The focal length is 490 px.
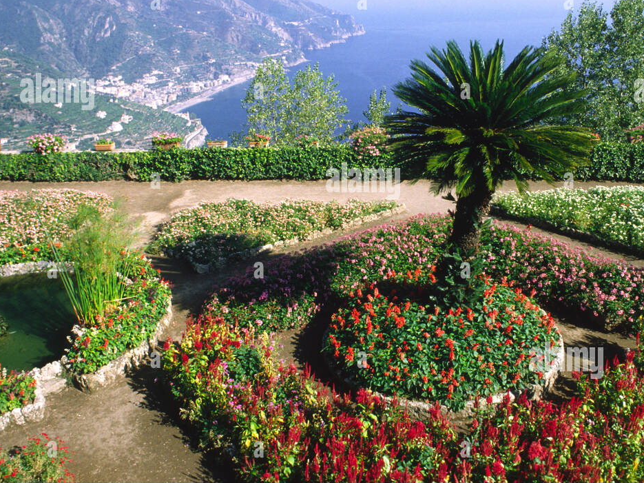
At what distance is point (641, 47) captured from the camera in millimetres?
27589

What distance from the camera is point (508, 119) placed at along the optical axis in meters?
7.20

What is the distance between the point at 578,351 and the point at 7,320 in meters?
11.3

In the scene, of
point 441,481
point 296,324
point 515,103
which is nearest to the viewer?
point 441,481

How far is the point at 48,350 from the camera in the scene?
9.85 m

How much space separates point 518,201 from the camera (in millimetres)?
14756

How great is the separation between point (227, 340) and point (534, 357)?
5.06 meters

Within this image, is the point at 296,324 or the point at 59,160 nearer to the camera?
the point at 296,324

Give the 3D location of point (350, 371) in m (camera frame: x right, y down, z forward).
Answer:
(0.47, 2.07, 8.02)

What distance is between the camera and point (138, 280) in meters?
10.8

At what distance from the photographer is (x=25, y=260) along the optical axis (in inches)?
497

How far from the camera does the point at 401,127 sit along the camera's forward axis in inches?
312

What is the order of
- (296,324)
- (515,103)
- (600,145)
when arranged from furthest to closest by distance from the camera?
(600,145) → (296,324) → (515,103)

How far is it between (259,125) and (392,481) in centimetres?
3937

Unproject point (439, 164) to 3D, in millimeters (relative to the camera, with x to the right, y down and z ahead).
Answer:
(1700, -1113, 6959)

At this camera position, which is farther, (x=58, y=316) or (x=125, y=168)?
(x=125, y=168)

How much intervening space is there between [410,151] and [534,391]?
4236 millimetres

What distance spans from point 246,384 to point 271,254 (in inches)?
229

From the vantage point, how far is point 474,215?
803 cm

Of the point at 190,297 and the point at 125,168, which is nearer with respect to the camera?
the point at 190,297

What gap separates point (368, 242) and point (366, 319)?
359 centimetres

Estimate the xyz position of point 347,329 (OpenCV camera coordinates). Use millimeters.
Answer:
(456, 1522, 8671)

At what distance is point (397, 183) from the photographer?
751 inches
